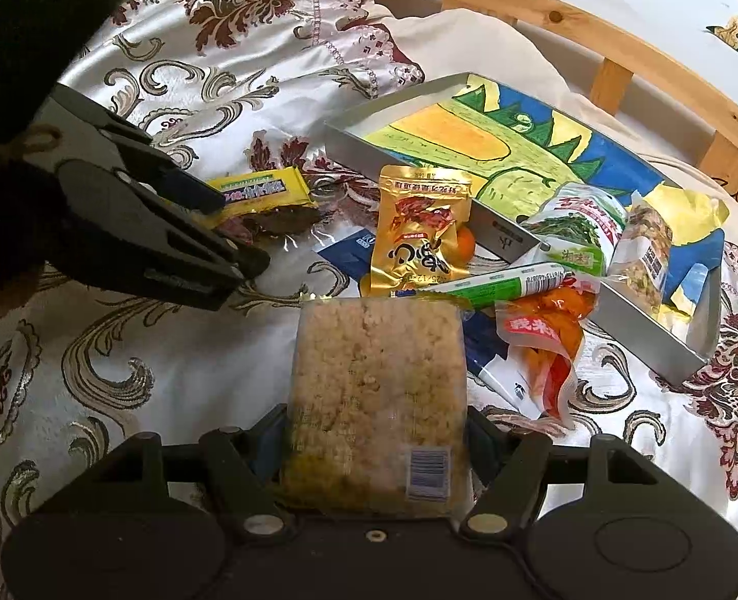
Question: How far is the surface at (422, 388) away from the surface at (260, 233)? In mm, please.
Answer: 156 millimeters

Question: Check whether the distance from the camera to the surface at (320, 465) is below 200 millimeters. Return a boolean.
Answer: true

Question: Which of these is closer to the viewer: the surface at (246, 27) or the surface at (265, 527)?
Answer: the surface at (265, 527)

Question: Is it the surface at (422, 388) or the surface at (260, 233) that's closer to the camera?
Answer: the surface at (422, 388)

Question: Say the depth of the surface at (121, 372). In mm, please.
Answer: 160 millimeters

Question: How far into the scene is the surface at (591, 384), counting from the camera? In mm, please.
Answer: 191 millimeters

